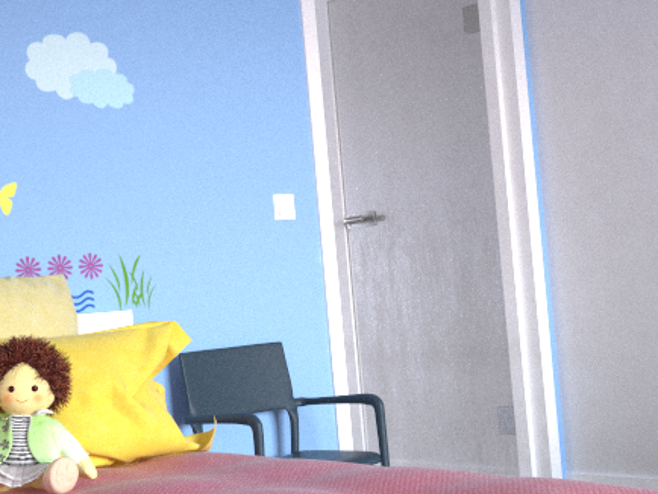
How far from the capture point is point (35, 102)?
369 centimetres

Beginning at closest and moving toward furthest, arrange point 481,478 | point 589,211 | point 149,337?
point 481,478 → point 149,337 → point 589,211

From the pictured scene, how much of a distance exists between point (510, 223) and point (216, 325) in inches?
55.4

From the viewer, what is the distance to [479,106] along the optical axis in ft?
16.5

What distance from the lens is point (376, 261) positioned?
5461 mm

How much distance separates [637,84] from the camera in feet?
15.2

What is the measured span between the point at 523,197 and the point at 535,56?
0.52 metres

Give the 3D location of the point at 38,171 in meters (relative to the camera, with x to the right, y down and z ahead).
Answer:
(-0.80, -0.21, 3.68)

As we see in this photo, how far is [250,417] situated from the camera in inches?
140

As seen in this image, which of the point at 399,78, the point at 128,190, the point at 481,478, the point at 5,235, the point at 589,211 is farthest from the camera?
the point at 399,78

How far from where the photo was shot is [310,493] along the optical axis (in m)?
2.30

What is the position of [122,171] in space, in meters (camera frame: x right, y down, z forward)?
(-0.59, -0.22, 3.84)

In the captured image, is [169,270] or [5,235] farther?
[169,270]

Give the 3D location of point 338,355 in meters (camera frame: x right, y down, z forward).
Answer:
(0.03, 0.35, 4.29)

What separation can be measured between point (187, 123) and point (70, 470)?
1607 millimetres

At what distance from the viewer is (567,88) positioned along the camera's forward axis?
191 inches

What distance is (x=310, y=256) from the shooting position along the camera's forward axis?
426 centimetres

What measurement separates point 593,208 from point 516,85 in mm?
535

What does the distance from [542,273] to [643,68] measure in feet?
2.71

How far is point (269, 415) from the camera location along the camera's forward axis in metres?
4.11

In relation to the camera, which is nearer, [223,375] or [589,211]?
[223,375]

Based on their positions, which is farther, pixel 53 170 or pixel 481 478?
pixel 53 170

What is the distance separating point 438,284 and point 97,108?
1856 millimetres
